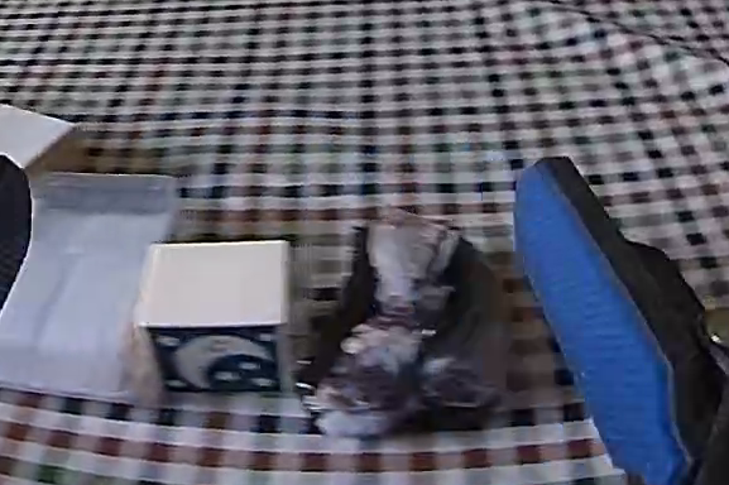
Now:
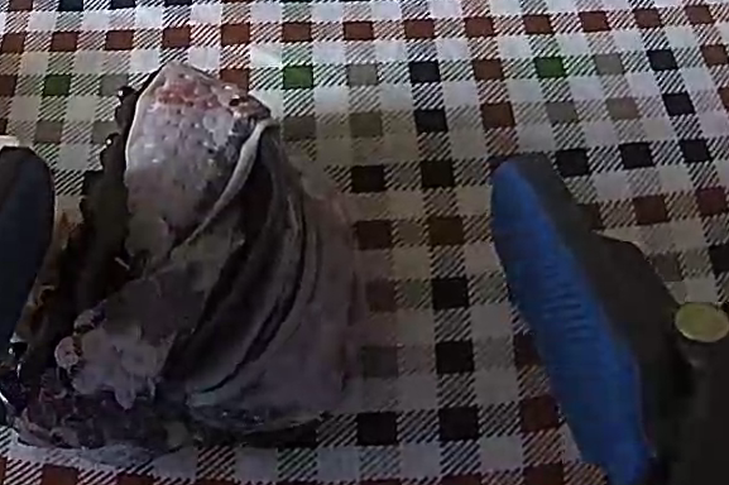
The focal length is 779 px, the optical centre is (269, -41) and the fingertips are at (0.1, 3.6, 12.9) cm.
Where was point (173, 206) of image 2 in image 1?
[409, 272]
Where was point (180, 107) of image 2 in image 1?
[401, 226]
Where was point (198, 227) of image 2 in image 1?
[427, 281]
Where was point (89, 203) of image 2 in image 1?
[350, 276]
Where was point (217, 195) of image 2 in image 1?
[435, 265]
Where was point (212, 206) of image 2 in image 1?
[433, 270]
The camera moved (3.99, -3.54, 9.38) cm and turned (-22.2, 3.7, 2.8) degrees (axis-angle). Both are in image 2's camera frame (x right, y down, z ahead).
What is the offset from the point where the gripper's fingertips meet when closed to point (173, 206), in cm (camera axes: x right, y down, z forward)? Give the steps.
Same point in image 1: (409, 272)
Lens distortion: too large to triangulate
Depth ≈ 11.4 cm
Right of the camera ≈ -1.5 cm
Down from the camera ≈ 3.8 cm
Offset = (right, down, depth) - fingertips = (-1.5, 3.8, 11.4) - (0.1, 3.6, 12.9) = (-1.6, 0.2, -1.5) cm
Between the fingers? yes
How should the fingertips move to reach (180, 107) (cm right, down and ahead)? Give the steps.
Same point in image 1: (401, 226)
Lens distortion: too large to triangulate
Depth ≈ 12.7 cm
Right of the camera = (x - centre x) × depth / focal length = (180 - 269) × 12.7 / 779 = -1.5 cm
Down from the camera = (y - centre y) × depth / focal length = (107 - (-41)) × 12.7 / 779 = 2.4 cm
Offset = (right, down, depth) - fingertips = (-1.5, 2.4, 12.7) - (0.1, 3.6, 12.9) = (-1.6, -1.2, -0.2) cm
Between the fingers? maybe
